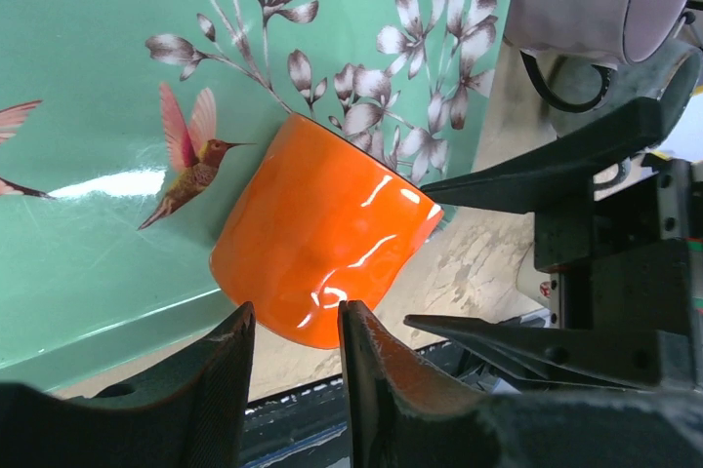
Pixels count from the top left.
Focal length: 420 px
Query: From which side of the photo should a sideways-moving cover start so that the orange cup stays visible longer than the mug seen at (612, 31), right or left?
Result: right
Query: Reading the scene right to left like a line of text, which comes first, the mug or the orange cup?
Result: the mug
